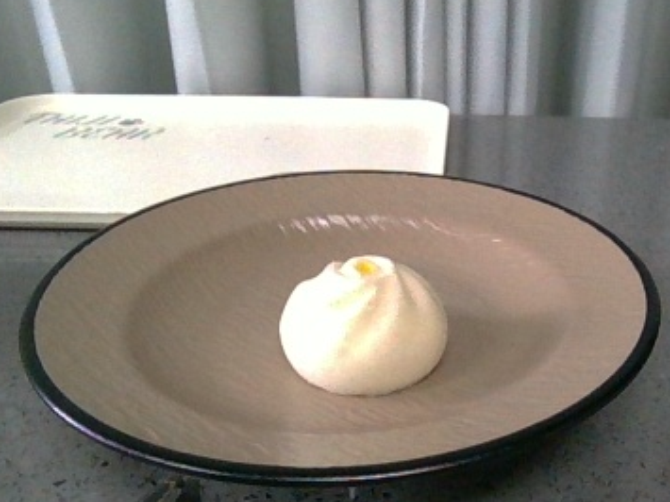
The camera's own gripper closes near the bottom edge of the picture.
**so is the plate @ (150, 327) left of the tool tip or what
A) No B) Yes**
B) Yes

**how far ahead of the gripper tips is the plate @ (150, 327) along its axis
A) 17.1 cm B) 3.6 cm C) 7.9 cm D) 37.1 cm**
A) 17.1 cm

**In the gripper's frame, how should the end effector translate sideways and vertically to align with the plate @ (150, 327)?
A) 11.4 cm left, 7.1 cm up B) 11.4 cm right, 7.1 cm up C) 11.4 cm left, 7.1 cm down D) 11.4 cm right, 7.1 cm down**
C) 11.4 cm left, 7.1 cm down

